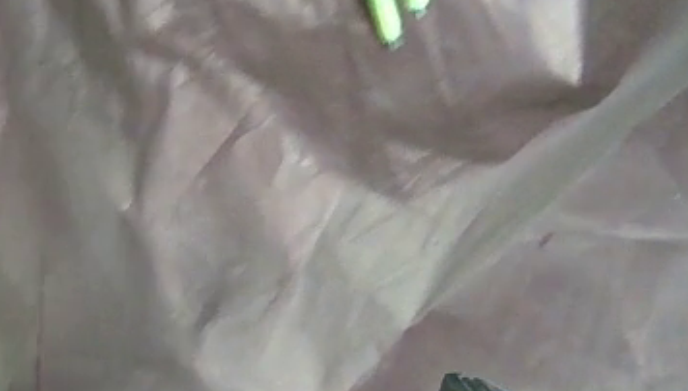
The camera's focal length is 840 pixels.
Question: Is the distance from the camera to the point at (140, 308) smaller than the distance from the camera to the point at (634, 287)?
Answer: Yes.

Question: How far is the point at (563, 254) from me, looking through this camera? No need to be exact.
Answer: It's roughly 26 cm from the lens.

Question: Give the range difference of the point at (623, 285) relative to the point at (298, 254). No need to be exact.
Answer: Something like 8 cm.

